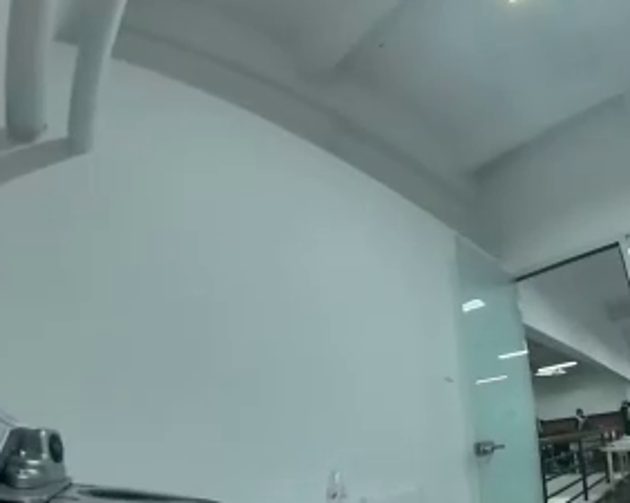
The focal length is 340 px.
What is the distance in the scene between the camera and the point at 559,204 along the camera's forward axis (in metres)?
2.27

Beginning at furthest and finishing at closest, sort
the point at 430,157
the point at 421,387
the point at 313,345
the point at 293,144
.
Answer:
the point at 430,157 > the point at 293,144 > the point at 421,387 > the point at 313,345

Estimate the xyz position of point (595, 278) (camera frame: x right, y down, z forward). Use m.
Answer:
(2.083, 0.051, 2.031)

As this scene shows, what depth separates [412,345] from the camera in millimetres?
1562

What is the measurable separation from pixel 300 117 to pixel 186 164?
0.97 m

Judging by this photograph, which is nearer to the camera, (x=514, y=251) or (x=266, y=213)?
(x=266, y=213)

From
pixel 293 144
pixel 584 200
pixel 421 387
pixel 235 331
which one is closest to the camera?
pixel 235 331

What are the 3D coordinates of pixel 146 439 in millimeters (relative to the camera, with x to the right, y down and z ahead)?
(-524, 488, 898)

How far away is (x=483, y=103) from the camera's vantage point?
238.5cm

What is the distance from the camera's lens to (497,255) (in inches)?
103.03

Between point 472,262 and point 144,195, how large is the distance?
1.86 metres

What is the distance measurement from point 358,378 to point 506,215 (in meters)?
2.16

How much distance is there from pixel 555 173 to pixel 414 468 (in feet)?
8.34

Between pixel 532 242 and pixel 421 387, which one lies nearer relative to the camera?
pixel 421 387

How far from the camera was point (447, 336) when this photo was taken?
5.645 feet

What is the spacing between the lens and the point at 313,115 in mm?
2260

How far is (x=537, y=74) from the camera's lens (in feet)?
6.82

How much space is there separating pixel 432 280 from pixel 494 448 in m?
1.02

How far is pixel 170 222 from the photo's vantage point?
50.31 inches

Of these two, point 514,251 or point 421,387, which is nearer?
point 421,387

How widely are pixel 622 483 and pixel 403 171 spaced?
178.44 inches

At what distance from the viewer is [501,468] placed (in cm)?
144.9

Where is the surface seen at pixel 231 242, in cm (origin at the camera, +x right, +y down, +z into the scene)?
(-31.0, -3.8, 135.8)
